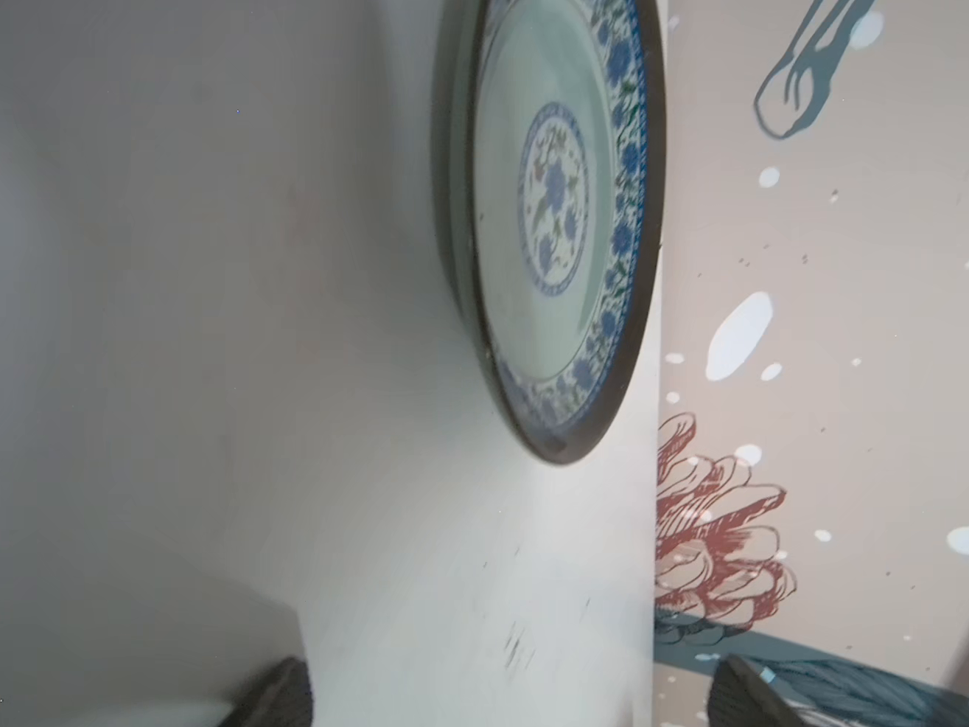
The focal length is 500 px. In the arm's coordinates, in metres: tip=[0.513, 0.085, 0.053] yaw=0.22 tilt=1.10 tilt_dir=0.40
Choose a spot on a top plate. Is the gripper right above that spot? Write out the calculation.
Top plate: pixel (560, 170)
Spot straight below the gripper: (365, 614)
Error right in the image ~ 0.095 m
Error up in the image ~ 0.094 m
Image right, in the arm's axes = (cos(yaw), sin(yaw)) = (cos(0.22), sin(0.22)) = (0.976, 0.218)
Image up, in the arm's axes = (-sin(yaw), cos(yaw)) = (-0.218, 0.976)
Move = error right * image right + error up * image up = 0.095 * (0.976, 0.218) + 0.094 * (-0.218, 0.976) = (0.072, 0.112) m
Target = tip + move = (0.513, 0.085) + (0.072, 0.112) = (0.585, 0.197) m
Length of the move = sqrt(0.072**2 + 0.112**2) = 0.133 m
Lined up (within 0.02 m)? 0.133 >= 0.02, so no
